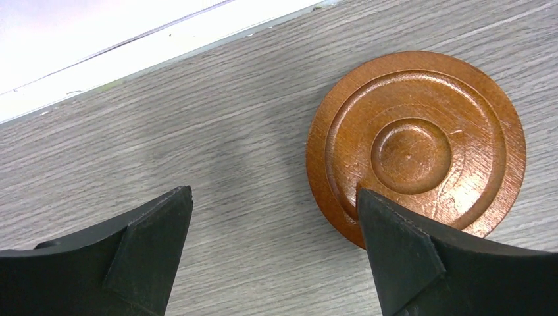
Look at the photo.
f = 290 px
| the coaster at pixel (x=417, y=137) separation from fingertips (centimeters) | 8.1 |
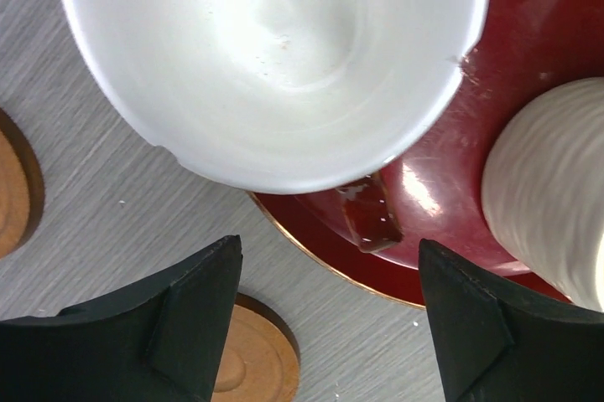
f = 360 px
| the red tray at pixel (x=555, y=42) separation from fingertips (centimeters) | 14.8 |
